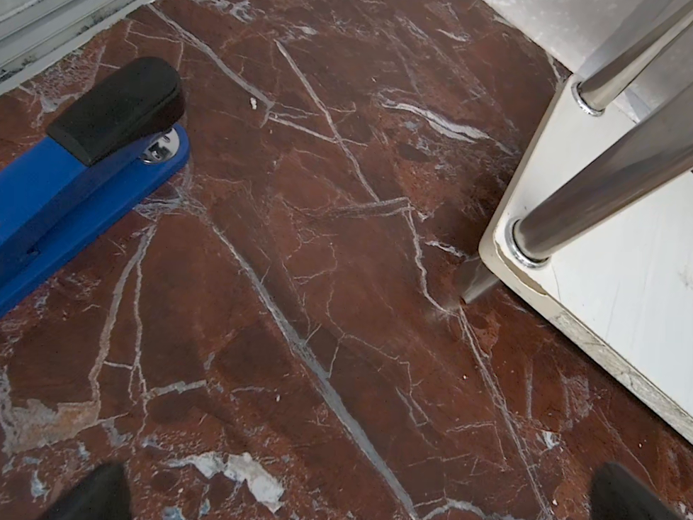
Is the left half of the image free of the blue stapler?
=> No.
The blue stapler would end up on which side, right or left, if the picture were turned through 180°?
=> Right.
